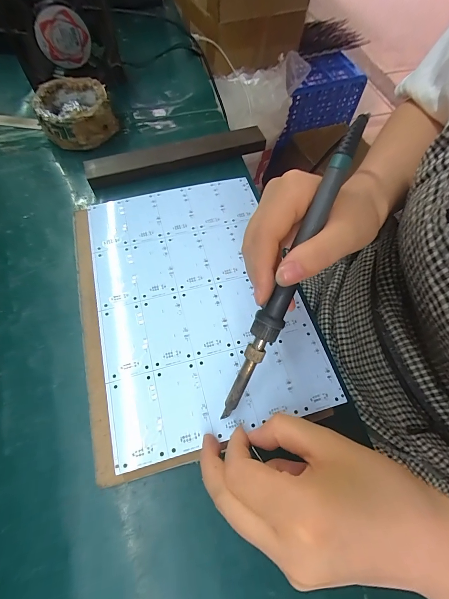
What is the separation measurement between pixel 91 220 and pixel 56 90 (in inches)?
8.12

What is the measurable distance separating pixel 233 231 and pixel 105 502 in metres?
0.237

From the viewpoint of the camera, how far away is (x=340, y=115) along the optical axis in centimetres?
110.4

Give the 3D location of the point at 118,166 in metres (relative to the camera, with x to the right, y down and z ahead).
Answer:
(-0.117, -0.147, 0.328)

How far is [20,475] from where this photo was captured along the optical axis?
20.7 centimetres

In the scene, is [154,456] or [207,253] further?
[207,253]

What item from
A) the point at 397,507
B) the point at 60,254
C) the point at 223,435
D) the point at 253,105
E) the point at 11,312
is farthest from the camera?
the point at 253,105

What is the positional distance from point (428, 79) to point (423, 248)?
19.5 centimetres

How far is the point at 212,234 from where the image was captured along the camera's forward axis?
11.14 inches

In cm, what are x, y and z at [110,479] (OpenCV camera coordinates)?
(-7.6, 11.9, 19.8)

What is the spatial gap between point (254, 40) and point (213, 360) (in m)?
0.917

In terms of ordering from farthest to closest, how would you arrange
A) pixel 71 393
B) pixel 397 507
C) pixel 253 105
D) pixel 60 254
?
pixel 253 105
pixel 60 254
pixel 71 393
pixel 397 507

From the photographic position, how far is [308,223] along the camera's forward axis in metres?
0.180

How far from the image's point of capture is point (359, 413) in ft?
1.096

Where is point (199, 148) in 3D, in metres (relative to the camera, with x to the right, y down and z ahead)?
(-0.029, -0.176, 0.347)

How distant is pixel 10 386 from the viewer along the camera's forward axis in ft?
0.769

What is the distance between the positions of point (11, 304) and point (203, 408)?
19.8 cm

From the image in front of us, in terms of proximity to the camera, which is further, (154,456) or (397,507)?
(154,456)

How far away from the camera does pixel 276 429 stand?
17.5cm

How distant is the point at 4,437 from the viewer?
218 millimetres

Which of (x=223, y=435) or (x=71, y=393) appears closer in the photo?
(x=223, y=435)

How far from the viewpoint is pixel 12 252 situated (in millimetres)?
293
